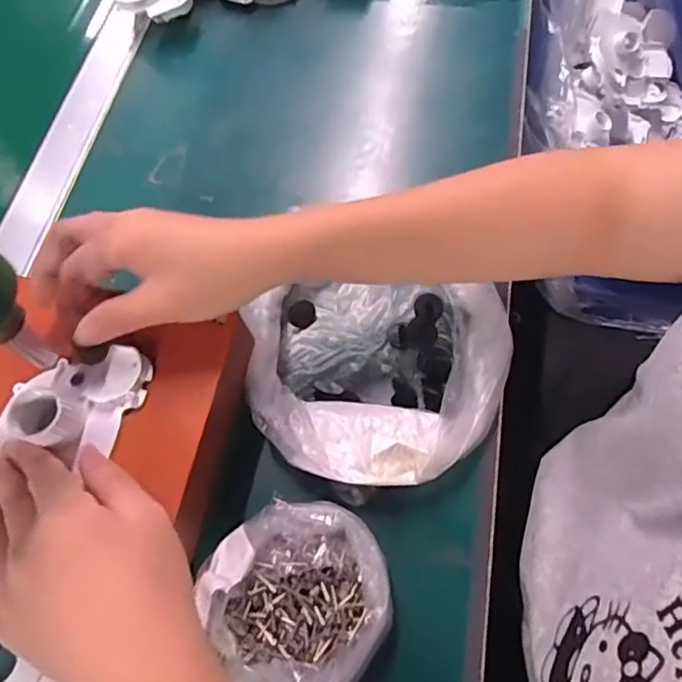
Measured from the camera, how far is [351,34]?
53.5 centimetres

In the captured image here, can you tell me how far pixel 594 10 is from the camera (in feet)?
2.548

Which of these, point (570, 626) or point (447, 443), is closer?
point (570, 626)

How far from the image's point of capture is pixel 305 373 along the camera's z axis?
412 millimetres

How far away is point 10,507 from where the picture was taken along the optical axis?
0.993 ft

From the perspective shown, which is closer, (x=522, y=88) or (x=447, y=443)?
(x=447, y=443)

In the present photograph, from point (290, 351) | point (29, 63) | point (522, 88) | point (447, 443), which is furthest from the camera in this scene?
point (29, 63)

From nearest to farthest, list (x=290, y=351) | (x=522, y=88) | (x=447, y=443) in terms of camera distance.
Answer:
(x=447, y=443) < (x=290, y=351) < (x=522, y=88)

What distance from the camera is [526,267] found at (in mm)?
359

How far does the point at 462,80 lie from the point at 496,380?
0.274m

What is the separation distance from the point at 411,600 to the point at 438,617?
1.8 centimetres

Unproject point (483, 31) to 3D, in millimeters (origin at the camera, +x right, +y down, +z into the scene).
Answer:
(128, -278, 516)

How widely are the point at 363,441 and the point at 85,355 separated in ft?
0.521

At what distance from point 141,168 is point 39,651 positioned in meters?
0.354

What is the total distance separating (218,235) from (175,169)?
0.678ft

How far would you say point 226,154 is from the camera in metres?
0.488

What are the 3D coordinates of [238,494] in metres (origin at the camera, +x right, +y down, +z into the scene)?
(-0.060, 0.091, 0.372)

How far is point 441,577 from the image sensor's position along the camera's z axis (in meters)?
0.352

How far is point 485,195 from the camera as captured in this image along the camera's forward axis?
0.339m

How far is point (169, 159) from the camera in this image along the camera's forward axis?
496mm

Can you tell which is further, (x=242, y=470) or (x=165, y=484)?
(x=242, y=470)

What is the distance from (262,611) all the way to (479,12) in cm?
50.8

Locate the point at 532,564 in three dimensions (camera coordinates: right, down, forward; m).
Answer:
(0.116, 0.134, 0.361)
